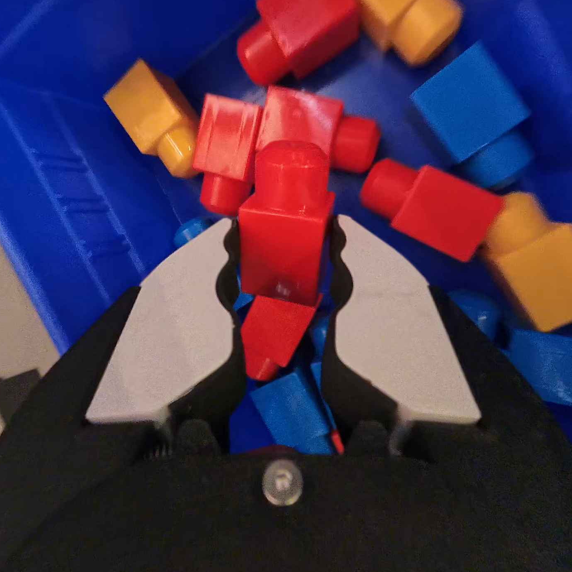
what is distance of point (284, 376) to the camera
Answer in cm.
It's 18.7 cm away.

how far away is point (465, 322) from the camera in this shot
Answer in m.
That's 0.082 m.

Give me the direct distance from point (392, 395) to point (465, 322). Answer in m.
Looks like 0.030 m.

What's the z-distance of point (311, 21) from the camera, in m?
Looks like 0.140 m.

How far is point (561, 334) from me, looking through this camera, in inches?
About 6.1 in from the camera.

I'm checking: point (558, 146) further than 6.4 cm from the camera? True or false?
True

